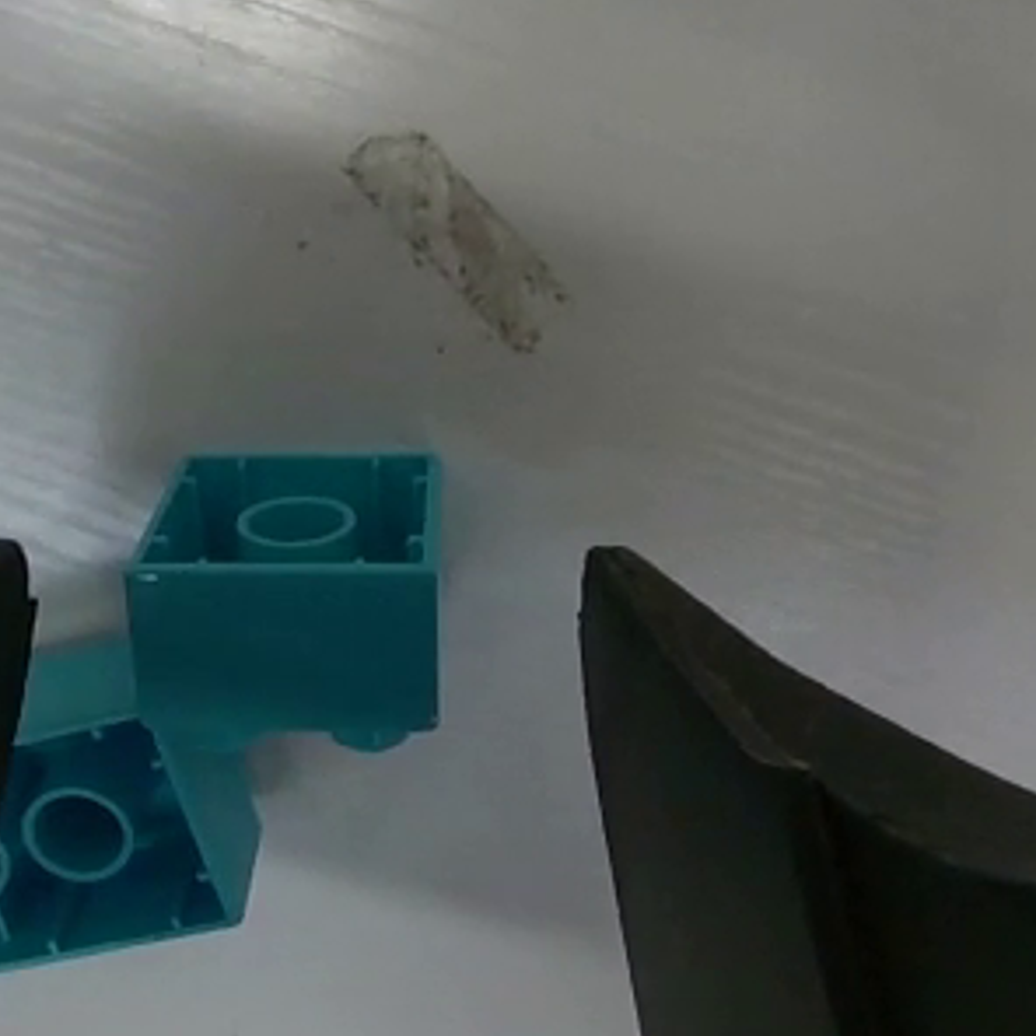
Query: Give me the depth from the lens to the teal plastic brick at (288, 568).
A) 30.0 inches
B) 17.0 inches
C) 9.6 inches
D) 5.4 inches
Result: D)
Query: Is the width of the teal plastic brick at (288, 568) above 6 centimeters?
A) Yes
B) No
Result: B)
